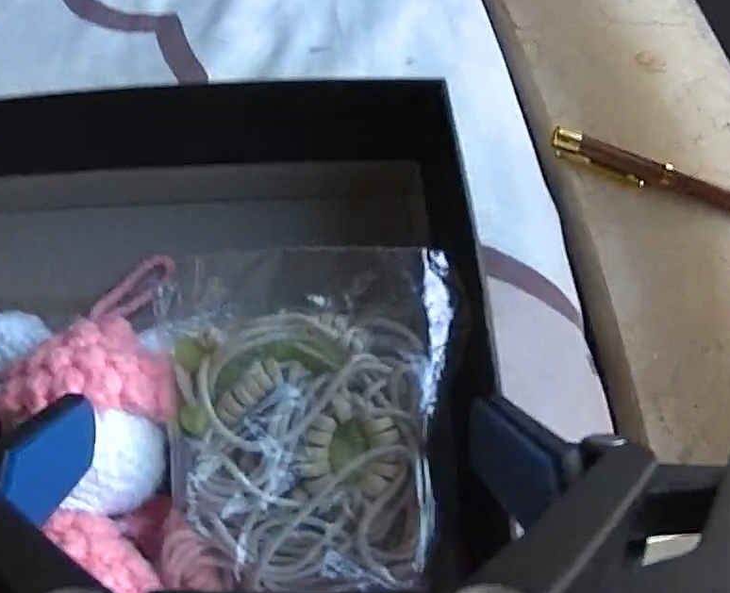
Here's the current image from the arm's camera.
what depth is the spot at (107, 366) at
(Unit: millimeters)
177 mm
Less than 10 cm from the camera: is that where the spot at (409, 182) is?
No
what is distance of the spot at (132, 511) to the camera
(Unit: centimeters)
17.9 cm
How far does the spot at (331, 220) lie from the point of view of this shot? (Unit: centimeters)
24.4 cm
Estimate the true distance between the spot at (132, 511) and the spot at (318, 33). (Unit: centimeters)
20.5 cm
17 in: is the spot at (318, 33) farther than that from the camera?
No
